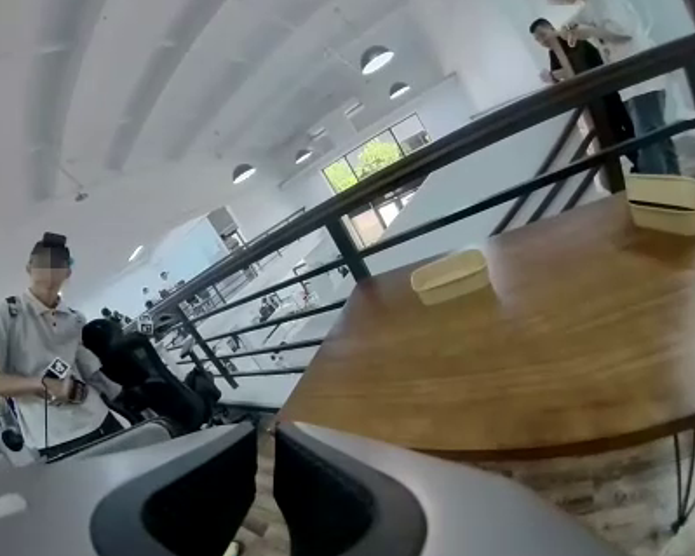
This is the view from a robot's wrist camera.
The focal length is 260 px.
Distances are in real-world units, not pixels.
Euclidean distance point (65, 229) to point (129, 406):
455 cm.
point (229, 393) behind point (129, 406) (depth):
104 cm.
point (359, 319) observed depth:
71 cm.
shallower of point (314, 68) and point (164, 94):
Point (164, 94).
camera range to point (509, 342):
42 cm.
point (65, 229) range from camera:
290 cm.
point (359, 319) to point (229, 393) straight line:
183 cm.
